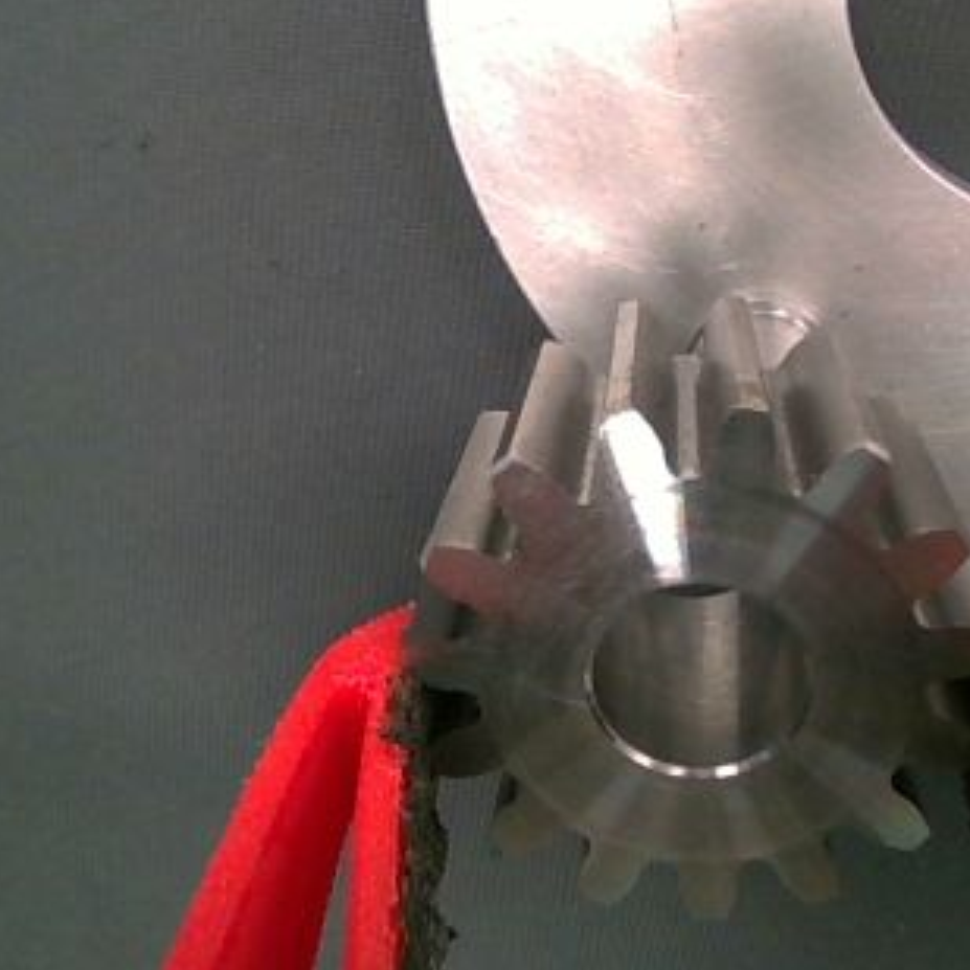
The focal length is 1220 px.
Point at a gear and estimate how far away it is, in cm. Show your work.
Pixel: (707, 607)
Edge pixels: (549, 342), (826, 895)
Apparent span = sqrt((826 - 549)^2 + (895 - 342)^2) = 618 px
Real span: about 4.8 cm
Distance from the camera = focal length * real span / apparent span = 1220 * 4.8 / 618 = 9.5 cm
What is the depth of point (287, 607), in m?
0.162
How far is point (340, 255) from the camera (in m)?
0.143
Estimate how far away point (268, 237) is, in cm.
14.3
